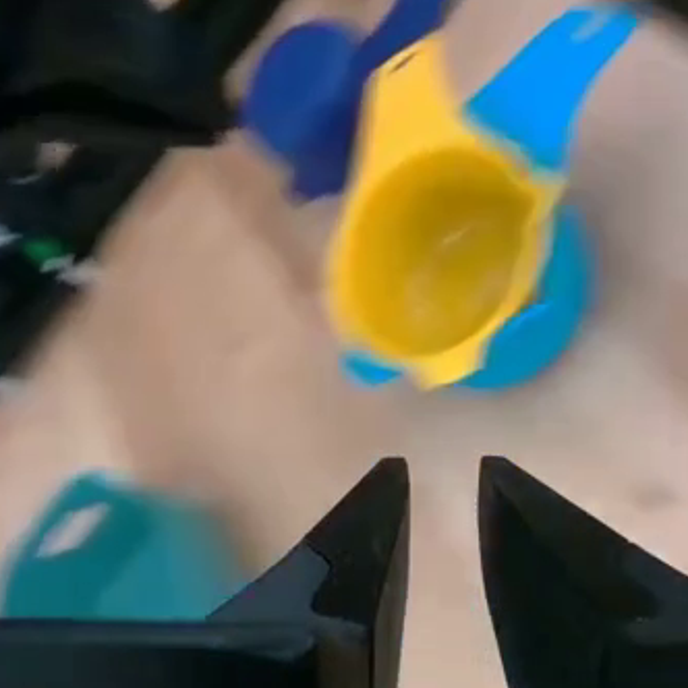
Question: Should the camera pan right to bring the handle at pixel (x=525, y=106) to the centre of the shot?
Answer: Yes.

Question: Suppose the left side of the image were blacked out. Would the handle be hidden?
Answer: No.

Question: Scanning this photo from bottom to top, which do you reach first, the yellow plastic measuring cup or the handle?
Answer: The yellow plastic measuring cup.

